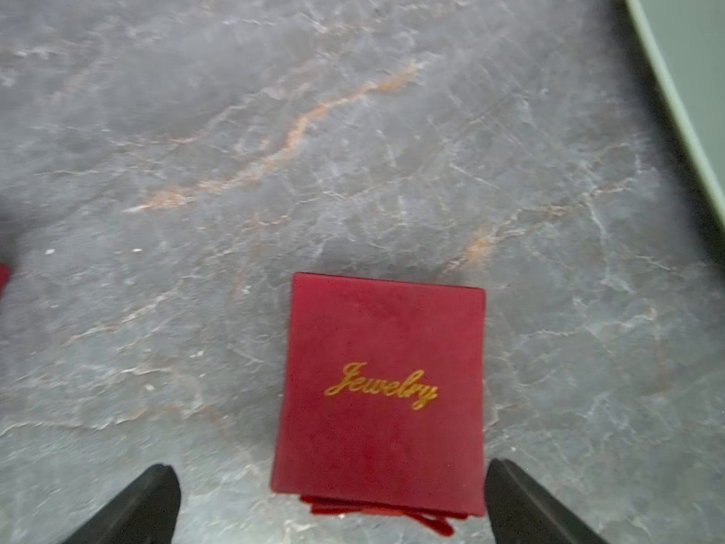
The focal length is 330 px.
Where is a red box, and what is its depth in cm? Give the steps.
Position in the image: (379, 448)
Edge pixels: (284, 396), (481, 413)
Size in pixels = √((481 − 284)² + (413 − 396)²) = 198 px
Actual size ≈ 8.0 cm
Depth = focal length × actual size ÷ size in pixels = 330 × 8.0 ÷ 198 = 13.3 cm
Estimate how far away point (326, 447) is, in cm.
13.2
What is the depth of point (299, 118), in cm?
18.5
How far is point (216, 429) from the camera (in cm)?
15.5
